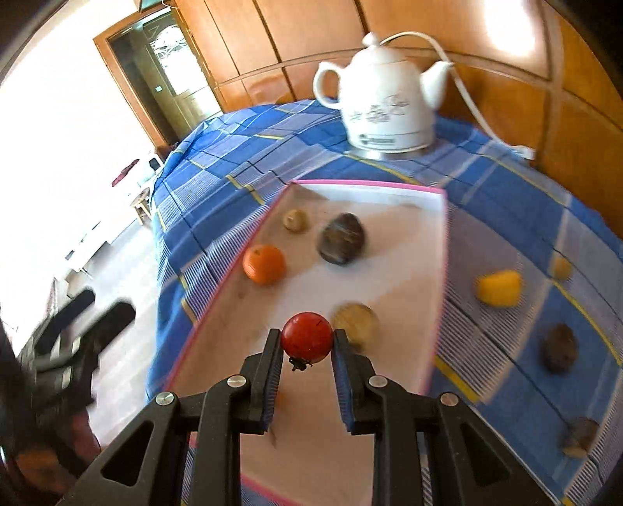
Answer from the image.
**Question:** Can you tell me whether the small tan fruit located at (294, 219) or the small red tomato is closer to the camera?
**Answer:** The small red tomato is nearer the lens.

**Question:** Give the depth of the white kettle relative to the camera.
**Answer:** Roughly 24.4 centimeters from the viewpoint.

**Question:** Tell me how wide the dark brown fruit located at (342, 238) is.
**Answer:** Around 4.7 centimeters across.

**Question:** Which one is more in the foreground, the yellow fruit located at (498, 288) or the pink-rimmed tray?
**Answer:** I'd say the yellow fruit.

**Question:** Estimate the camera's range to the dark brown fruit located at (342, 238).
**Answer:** That's 20.8 centimeters.

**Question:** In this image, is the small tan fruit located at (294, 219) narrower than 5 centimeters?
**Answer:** Yes

